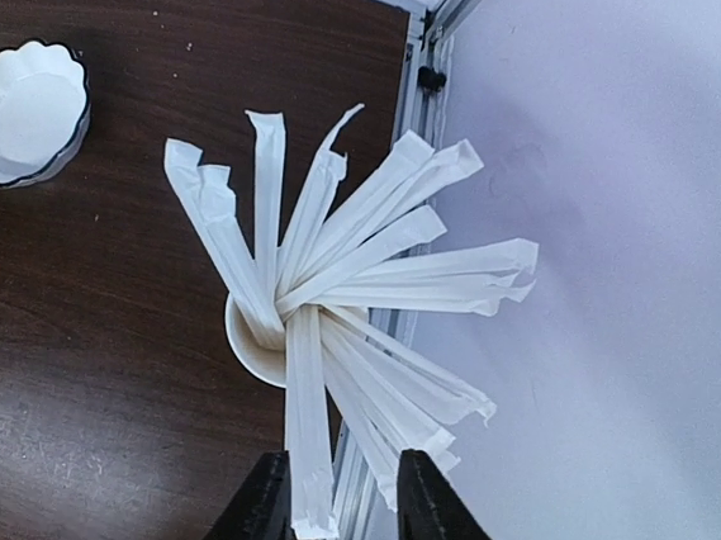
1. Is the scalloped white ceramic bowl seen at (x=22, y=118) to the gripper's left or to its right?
left
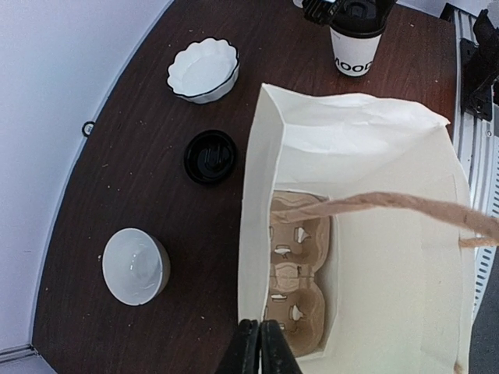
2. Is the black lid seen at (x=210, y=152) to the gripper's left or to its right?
left
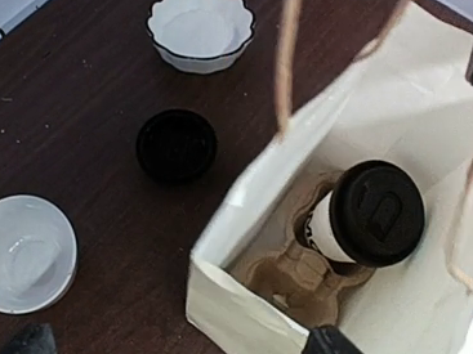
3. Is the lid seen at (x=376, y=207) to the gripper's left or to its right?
right
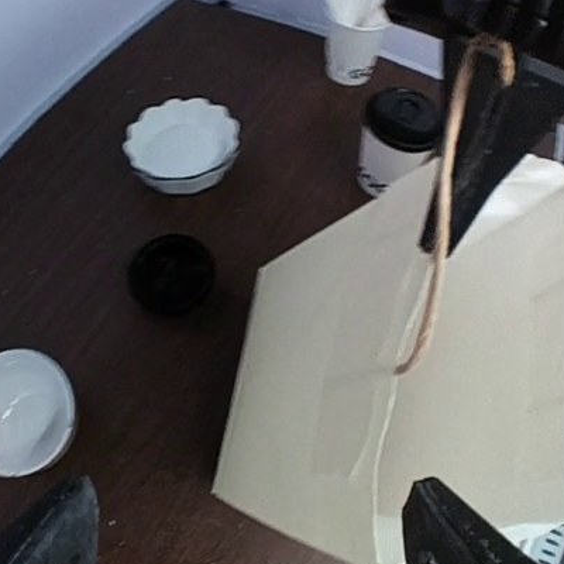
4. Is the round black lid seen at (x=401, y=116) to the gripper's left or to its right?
right
